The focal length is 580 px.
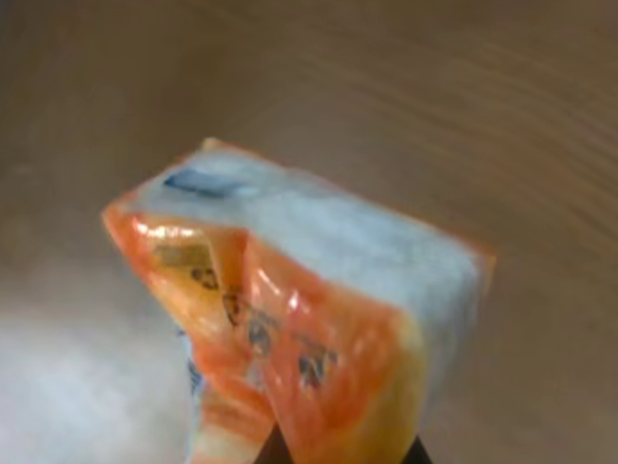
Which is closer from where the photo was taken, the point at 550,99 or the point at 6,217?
the point at 550,99

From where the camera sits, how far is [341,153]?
28.6 cm

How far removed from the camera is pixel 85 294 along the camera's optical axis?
39.7 cm

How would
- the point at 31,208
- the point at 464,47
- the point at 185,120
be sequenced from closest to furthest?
the point at 464,47, the point at 185,120, the point at 31,208

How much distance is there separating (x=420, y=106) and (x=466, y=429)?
14.4 cm

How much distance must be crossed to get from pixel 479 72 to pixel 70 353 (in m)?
0.323

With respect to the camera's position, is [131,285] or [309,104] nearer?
[309,104]

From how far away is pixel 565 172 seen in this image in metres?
0.228

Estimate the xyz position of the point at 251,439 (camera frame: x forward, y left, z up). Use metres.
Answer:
(0.101, 0.010, -0.036)

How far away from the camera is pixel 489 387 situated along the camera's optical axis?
24.4 cm

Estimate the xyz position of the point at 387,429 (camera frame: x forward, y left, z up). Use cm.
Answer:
(7.2, -1.0, -2.4)

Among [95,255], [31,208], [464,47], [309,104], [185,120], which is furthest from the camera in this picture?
[31,208]

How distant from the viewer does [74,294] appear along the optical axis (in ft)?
1.322

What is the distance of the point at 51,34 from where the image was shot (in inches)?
16.59

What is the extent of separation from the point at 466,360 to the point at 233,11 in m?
0.224

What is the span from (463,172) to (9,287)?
0.359 m

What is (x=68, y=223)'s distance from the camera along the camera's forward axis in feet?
1.336

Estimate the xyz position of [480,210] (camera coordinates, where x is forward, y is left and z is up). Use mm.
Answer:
(247, -74, 9)

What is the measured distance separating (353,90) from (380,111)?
19 millimetres

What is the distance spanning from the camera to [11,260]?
446 millimetres

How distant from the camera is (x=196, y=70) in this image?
34.1 cm

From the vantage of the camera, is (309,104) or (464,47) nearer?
(464,47)

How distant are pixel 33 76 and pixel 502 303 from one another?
0.372 metres
